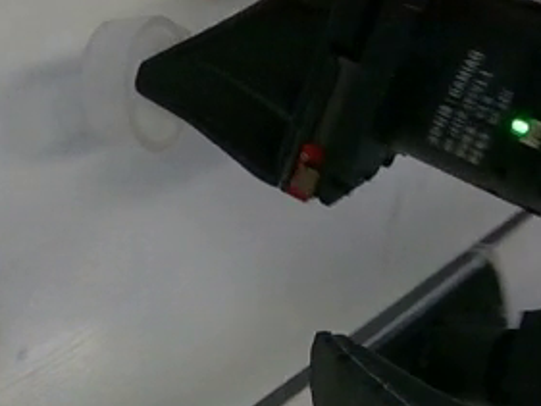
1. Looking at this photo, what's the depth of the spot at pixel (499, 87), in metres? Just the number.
0.228
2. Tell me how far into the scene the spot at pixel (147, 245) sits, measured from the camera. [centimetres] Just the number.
43.0
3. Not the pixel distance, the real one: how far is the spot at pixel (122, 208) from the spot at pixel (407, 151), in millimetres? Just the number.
207
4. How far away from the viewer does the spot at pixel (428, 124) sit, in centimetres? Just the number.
24.0
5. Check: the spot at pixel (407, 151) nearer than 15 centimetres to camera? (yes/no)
no
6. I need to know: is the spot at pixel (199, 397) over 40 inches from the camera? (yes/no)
no
